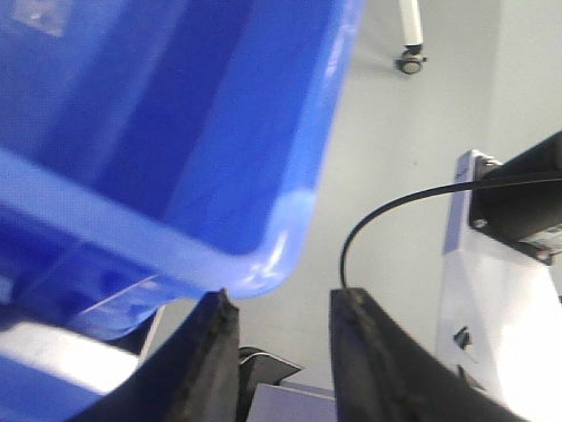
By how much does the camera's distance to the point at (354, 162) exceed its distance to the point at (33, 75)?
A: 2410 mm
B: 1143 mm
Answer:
B
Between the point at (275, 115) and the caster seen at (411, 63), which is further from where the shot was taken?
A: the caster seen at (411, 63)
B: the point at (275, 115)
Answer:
A
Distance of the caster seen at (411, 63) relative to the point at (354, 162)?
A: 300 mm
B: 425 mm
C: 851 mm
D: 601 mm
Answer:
B
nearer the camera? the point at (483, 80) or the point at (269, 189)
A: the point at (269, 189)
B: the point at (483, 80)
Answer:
A
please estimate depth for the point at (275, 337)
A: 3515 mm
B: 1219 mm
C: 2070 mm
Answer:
B
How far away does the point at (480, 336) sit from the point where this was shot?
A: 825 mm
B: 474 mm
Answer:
B
